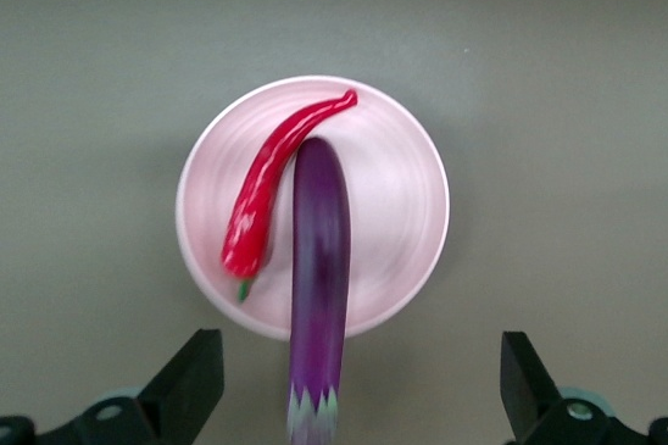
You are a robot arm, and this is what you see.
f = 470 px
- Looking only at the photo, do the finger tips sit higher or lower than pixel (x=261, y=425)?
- higher
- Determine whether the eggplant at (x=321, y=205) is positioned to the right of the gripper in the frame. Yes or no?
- no
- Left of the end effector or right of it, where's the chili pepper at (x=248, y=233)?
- left
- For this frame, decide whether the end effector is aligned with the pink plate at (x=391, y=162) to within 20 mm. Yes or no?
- no
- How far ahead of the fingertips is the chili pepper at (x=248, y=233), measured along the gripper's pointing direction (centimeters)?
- 17.9 cm
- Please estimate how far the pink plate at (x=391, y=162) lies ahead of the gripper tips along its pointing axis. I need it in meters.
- 0.217 m
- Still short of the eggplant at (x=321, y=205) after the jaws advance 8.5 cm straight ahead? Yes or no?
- yes
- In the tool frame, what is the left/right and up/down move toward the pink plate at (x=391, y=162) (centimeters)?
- right: 0.8 cm / up: 4.3 cm
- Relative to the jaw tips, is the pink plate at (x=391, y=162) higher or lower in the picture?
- higher
